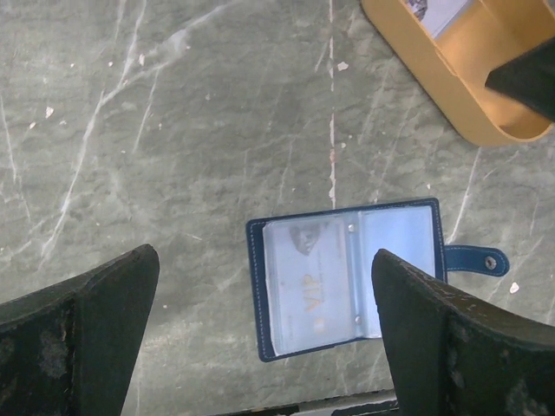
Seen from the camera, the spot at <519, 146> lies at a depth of thirty-three centimetres.
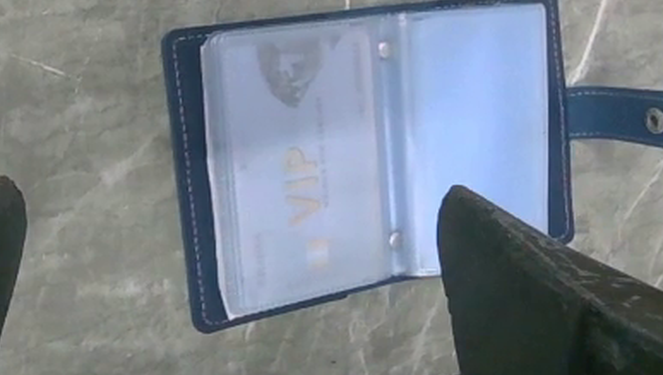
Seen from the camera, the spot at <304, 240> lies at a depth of twenty-six centimetres.
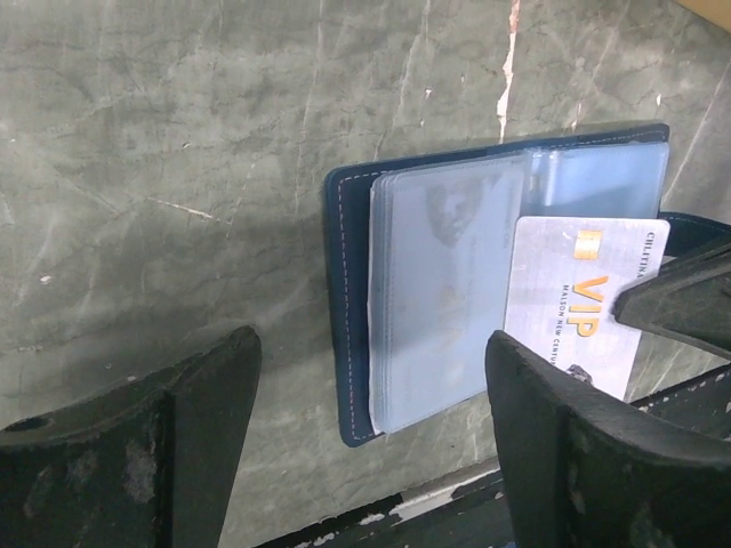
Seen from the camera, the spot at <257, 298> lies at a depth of fifteen centimetres.
